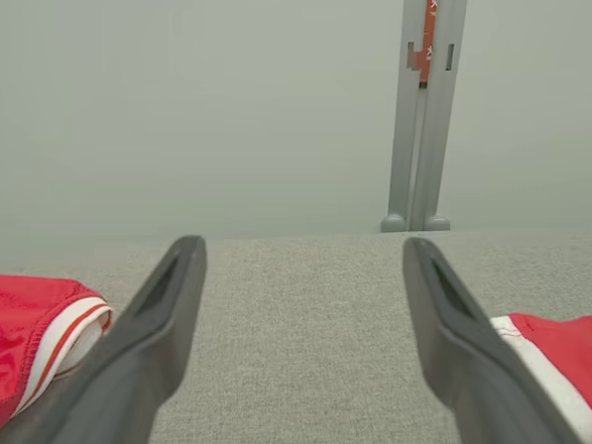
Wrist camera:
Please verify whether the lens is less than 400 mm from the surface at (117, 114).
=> nope
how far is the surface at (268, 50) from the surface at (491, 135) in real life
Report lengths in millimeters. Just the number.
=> 345
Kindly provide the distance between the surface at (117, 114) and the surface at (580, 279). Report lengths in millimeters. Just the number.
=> 595
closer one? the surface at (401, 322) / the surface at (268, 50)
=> surface at (401, 322)
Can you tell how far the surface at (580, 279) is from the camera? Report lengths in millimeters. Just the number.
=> 386
